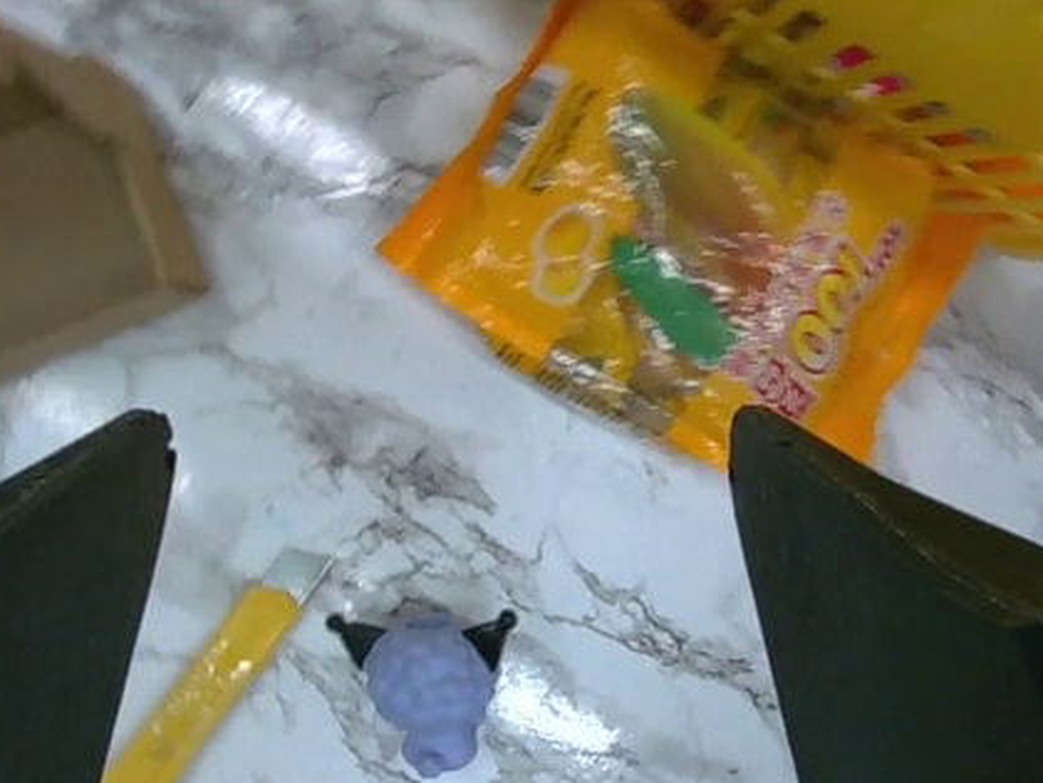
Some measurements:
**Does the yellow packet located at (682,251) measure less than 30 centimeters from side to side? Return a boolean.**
True

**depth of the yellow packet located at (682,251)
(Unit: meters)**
Its depth is about 0.326 meters.

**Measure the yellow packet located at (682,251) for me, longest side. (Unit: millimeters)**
It's about 175 millimeters long.

